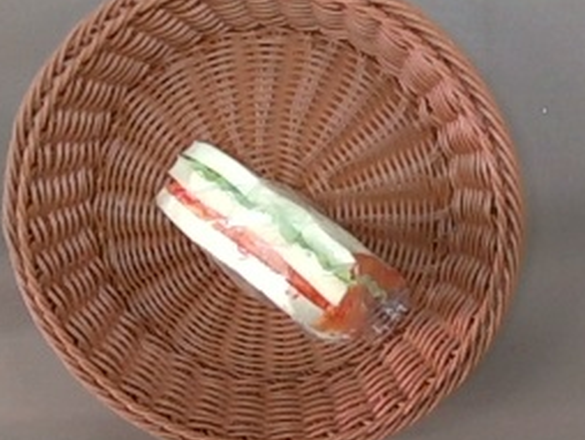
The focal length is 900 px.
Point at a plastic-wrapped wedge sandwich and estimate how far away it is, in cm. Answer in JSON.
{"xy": [254, 226], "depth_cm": 47.7}
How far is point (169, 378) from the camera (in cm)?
56.0
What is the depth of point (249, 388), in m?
0.573
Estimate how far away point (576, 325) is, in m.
0.583
